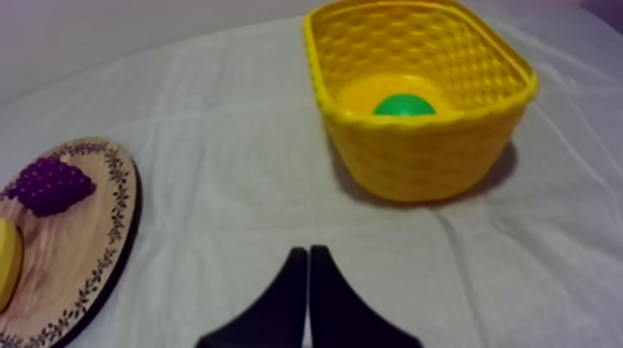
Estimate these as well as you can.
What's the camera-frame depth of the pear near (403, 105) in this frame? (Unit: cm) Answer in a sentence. The pear near (403, 105) appears at a camera distance of 31 centimeters.
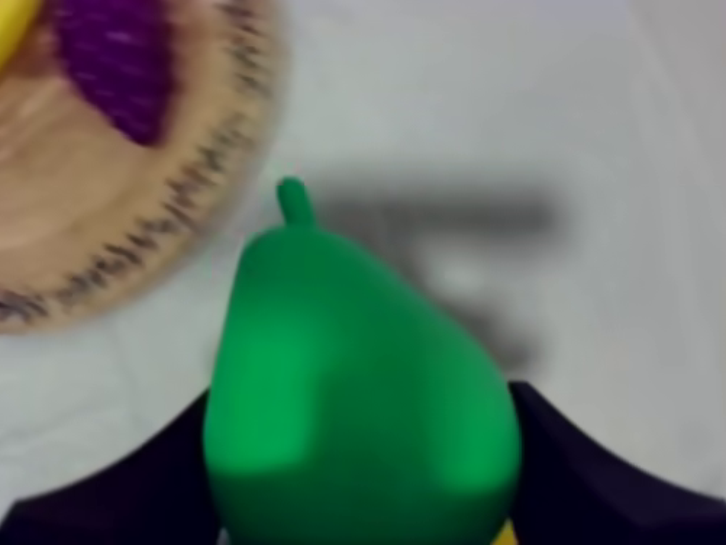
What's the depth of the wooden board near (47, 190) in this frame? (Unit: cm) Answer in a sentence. The wooden board near (47, 190) appears at a camera distance of 29 centimeters.
